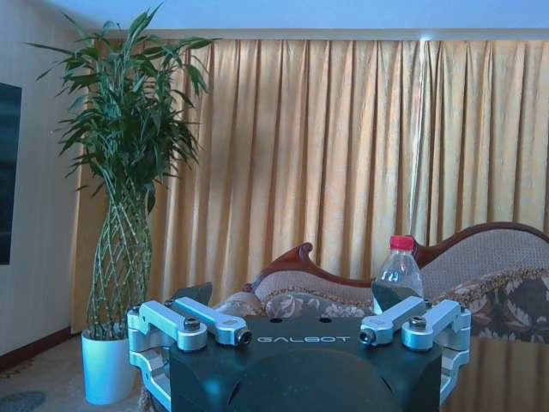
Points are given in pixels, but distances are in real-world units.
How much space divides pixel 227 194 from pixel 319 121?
86.5 centimetres

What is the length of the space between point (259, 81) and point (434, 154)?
1380mm

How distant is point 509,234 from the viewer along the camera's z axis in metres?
1.781

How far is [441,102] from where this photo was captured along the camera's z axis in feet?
7.887

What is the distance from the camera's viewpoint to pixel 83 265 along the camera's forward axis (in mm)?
2610

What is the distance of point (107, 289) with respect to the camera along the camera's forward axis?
1.892 meters

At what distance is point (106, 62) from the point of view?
1784 mm

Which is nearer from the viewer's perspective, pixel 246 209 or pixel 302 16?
pixel 302 16

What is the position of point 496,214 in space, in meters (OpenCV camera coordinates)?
(1.544, 0.024, 2.350)

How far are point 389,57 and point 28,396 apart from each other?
308.1 centimetres

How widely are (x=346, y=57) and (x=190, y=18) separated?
1.124m

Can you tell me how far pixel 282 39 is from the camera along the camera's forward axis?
99.28 inches

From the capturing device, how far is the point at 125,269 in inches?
76.88

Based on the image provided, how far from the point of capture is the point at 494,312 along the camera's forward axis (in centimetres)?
151.9

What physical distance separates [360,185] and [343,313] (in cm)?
108.2

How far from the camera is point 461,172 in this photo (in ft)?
7.865

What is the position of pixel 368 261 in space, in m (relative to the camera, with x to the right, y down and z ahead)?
(0.663, 0.363, 2.422)

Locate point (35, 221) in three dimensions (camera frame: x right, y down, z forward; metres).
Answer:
(-1.614, 0.074, 2.250)

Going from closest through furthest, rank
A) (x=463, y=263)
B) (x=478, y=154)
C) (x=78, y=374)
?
(x=463, y=263)
(x=78, y=374)
(x=478, y=154)

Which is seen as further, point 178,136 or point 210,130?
point 210,130

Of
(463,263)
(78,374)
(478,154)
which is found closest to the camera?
(463,263)

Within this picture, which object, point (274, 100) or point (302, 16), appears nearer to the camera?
point (302, 16)

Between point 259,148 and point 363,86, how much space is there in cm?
88.0
